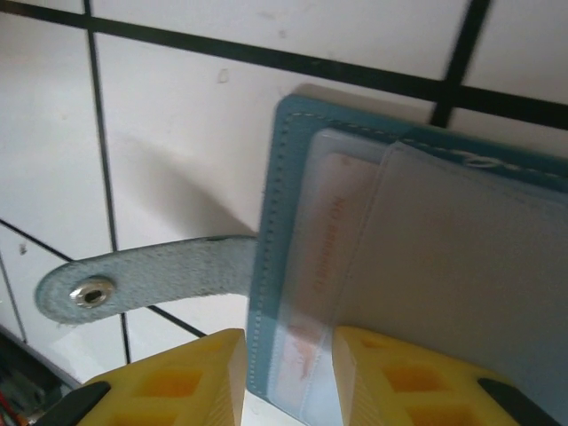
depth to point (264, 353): 109 millimeters
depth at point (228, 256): 104 millimeters
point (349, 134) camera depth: 73 millimeters
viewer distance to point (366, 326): 86 millimeters
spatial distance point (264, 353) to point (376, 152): 72 millimeters
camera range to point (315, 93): 78 millimeters
